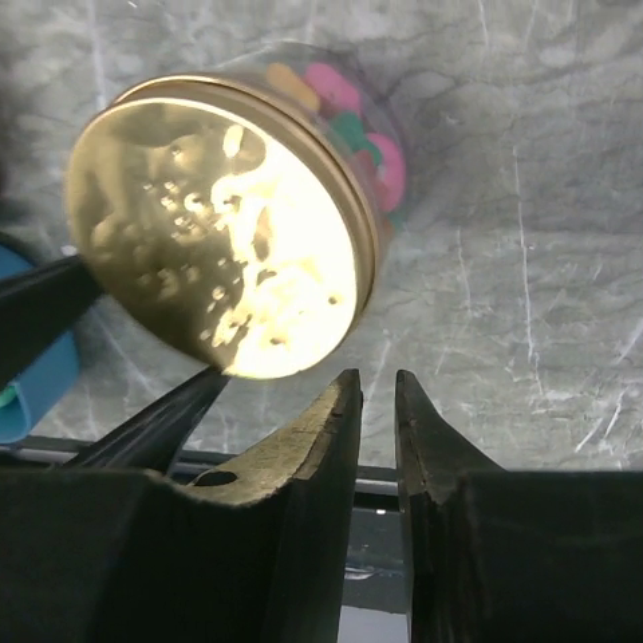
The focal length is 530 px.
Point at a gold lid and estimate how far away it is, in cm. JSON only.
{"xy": [216, 217], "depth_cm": 12.9}
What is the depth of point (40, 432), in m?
0.336
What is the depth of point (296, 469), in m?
0.080
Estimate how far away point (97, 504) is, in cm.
3.4
